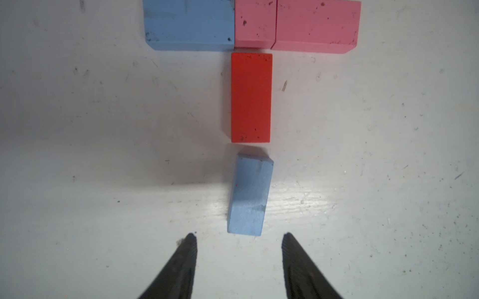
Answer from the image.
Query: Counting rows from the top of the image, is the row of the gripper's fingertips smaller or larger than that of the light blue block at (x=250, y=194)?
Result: The row number is larger for the gripper's fingertips.
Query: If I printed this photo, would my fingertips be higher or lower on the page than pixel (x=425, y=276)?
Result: The fingertips are higher in the photo.
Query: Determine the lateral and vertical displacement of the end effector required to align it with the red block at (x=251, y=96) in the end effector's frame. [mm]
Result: It's 9 millimetres to the right and 63 millimetres up in the gripper's frame.
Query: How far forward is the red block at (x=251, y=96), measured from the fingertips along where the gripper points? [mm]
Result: About 63 millimetres, forward only.
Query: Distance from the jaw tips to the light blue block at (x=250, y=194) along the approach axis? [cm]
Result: Roughly 4.1 centimetres.
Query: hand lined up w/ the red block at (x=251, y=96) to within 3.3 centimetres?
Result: nope
